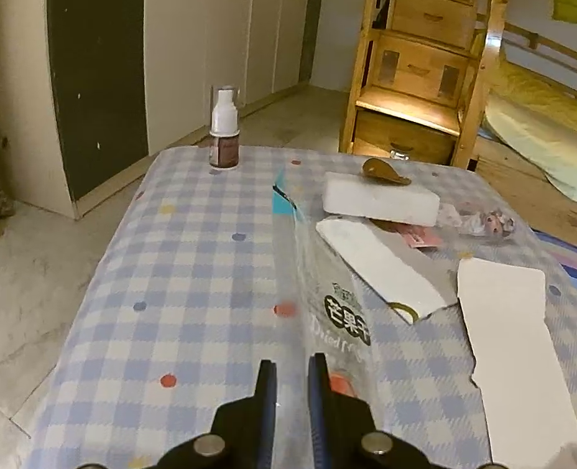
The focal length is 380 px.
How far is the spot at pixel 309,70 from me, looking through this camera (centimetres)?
It's roughly 264.4 cm from the lens.

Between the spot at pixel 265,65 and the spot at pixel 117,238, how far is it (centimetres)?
Just about 191.0 cm.

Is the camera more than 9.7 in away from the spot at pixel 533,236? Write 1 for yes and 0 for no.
1

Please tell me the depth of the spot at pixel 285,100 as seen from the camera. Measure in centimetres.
Looks like 230.5 cm.

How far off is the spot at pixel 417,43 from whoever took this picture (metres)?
That's 1.458 m.

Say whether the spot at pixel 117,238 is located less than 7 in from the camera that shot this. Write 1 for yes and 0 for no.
0

